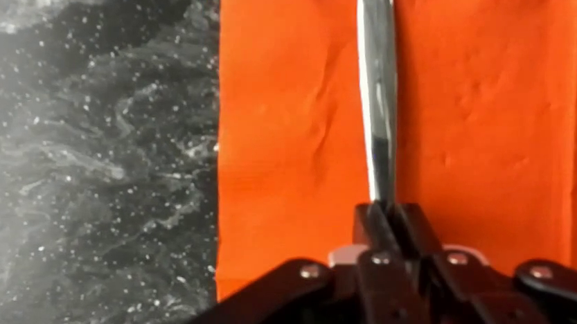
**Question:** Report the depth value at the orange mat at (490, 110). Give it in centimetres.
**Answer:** approximately 17.4 cm

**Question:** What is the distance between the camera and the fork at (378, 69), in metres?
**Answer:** approximately 0.172 m

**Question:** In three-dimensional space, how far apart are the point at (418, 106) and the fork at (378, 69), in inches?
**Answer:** approximately 0.8 in

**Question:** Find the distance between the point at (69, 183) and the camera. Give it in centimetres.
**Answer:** approximately 18.6 cm

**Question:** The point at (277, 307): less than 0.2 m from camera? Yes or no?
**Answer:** yes

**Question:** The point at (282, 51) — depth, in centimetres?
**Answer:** approximately 17.8 cm

